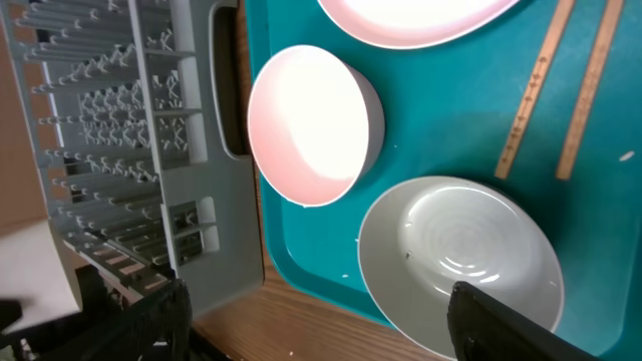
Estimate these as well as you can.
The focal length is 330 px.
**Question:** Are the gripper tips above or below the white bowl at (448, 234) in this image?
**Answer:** below

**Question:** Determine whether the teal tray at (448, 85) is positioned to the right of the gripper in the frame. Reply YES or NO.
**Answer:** YES

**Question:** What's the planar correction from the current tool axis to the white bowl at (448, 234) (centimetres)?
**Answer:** 9.5 cm to the right, 6.4 cm down

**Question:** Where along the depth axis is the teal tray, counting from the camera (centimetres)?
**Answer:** about 21.8 cm

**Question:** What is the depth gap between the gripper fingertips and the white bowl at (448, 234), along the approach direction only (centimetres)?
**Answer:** about 12.8 cm

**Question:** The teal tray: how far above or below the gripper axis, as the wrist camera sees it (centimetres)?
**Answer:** 3.8 cm up

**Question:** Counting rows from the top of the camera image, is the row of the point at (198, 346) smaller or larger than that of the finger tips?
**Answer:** larger

